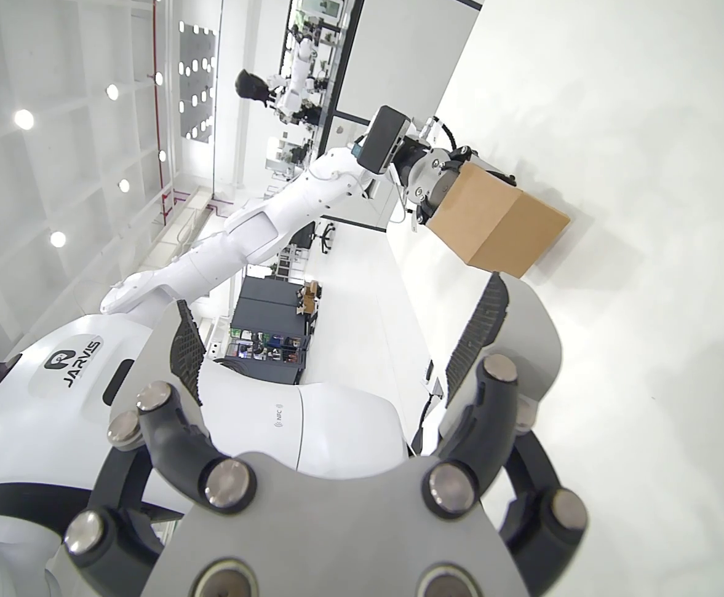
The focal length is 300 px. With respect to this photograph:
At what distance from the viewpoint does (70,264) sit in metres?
4.415

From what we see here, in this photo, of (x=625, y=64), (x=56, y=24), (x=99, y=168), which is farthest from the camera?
(x=99, y=168)

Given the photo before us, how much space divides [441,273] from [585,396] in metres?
0.302

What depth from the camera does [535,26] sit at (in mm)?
387

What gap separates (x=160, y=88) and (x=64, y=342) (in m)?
7.782

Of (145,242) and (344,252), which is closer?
(344,252)

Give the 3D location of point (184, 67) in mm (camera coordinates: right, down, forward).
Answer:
(-3720, -4800, 5490)

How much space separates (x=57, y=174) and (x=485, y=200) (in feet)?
20.497

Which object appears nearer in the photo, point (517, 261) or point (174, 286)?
point (517, 261)

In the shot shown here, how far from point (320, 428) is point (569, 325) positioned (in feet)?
1.217

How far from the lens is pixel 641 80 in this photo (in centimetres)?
25.4

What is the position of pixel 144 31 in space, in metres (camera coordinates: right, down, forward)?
(-4.181, -5.159, 4.837)

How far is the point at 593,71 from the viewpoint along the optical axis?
0.302 m

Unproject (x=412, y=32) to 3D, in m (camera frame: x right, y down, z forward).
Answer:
(0.132, -0.698, 0.723)

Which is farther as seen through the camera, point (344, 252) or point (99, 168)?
point (99, 168)

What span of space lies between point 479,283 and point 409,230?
0.285 m

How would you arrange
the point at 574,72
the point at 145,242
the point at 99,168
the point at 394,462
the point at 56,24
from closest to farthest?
the point at 574,72, the point at 394,462, the point at 56,24, the point at 99,168, the point at 145,242

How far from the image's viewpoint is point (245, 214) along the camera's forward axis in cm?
52.9

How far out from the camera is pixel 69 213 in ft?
13.932

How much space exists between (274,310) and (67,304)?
3447mm

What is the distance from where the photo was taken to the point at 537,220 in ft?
0.915

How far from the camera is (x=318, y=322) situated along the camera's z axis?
4769mm

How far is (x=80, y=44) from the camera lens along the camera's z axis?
3723mm
